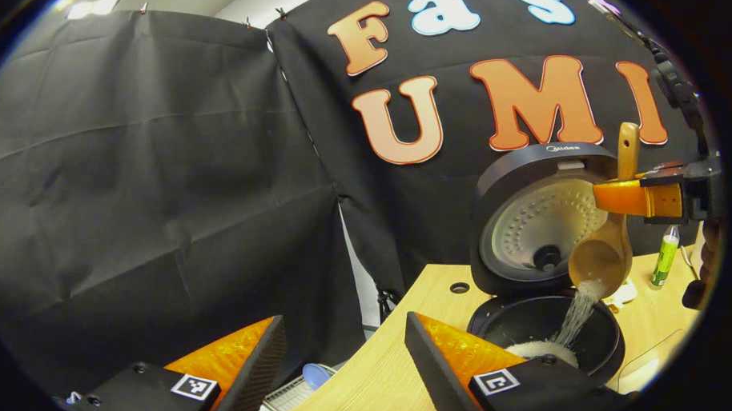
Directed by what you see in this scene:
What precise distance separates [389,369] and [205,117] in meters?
0.88

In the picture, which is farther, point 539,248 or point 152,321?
point 152,321

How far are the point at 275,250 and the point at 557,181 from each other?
0.76 meters

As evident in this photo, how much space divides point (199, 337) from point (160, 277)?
0.22 metres

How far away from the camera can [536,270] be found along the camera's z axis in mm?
302

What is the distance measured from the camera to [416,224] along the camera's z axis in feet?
3.26

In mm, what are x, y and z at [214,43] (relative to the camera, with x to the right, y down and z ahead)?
(-539, -698, 640)

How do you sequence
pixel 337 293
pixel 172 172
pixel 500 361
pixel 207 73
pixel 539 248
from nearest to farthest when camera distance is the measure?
pixel 500 361, pixel 539 248, pixel 172 172, pixel 207 73, pixel 337 293

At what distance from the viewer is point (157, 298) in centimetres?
40.3

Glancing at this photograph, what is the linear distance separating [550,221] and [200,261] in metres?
0.71

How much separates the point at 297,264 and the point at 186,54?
0.94m

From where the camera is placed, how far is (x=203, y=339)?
489 mm

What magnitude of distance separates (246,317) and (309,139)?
834 mm

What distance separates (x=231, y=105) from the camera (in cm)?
70.7

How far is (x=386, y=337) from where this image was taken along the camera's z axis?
0.53 meters

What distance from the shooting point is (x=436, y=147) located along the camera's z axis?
0.81m

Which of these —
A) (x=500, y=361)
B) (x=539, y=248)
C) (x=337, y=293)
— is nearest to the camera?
(x=500, y=361)

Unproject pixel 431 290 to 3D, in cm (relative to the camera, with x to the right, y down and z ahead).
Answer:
(20.3, 29.0, 71.8)

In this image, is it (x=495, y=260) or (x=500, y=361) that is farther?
(x=495, y=260)

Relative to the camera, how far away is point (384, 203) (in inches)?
42.61

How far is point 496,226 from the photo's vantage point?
28.1 cm

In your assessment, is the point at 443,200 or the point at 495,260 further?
the point at 443,200

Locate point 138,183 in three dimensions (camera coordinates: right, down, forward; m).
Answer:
(-0.519, -0.061, 0.415)
